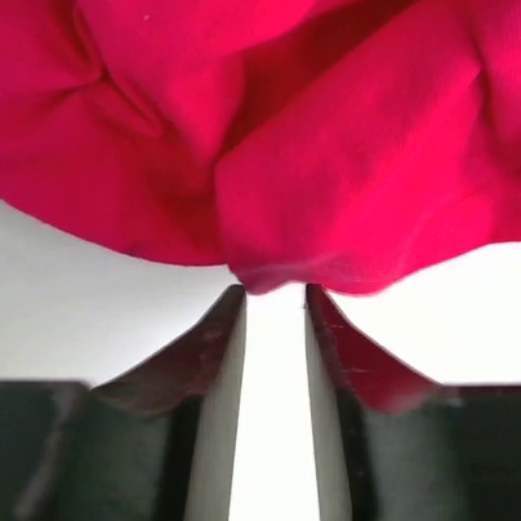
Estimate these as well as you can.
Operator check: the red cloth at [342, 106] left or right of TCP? To reach the red cloth, the hand has to go right.
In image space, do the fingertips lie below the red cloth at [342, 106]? Yes.
